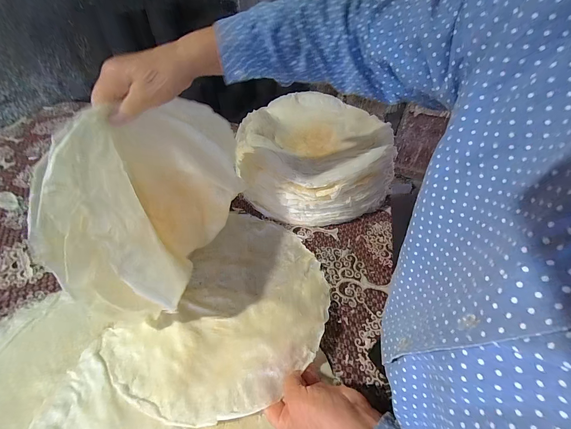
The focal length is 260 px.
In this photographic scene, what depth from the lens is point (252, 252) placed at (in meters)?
0.49

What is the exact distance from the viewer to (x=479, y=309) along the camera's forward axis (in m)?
0.15

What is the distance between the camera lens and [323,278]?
1.461ft

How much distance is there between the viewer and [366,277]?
1.489ft

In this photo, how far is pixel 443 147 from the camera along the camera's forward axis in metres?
0.21

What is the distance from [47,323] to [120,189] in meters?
0.26

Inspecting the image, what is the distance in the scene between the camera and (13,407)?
1.026 feet

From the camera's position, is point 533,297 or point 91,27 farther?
point 91,27

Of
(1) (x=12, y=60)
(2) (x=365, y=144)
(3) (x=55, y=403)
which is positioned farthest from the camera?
(1) (x=12, y=60)

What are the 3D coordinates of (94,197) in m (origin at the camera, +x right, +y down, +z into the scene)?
(-0.199, -0.018, 0.269)

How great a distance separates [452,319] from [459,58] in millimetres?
209

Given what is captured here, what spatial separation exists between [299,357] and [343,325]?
3.54 inches

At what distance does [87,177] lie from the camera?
0.27 meters

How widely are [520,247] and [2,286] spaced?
66.6 centimetres

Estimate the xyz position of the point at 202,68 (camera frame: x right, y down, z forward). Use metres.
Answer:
(-0.094, -0.165, 0.291)

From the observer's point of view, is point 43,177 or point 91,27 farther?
point 91,27

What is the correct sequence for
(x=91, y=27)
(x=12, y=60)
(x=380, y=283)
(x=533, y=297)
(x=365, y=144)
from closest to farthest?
1. (x=533, y=297)
2. (x=380, y=283)
3. (x=365, y=144)
4. (x=12, y=60)
5. (x=91, y=27)

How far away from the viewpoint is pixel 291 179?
1.555 ft

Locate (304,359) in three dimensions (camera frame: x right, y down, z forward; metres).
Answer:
(0.024, 0.188, 0.335)

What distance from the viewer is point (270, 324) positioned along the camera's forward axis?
0.38m

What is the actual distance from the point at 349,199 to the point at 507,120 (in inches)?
13.07

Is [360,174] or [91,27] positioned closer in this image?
[360,174]

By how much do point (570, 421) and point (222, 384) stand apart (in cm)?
31.2
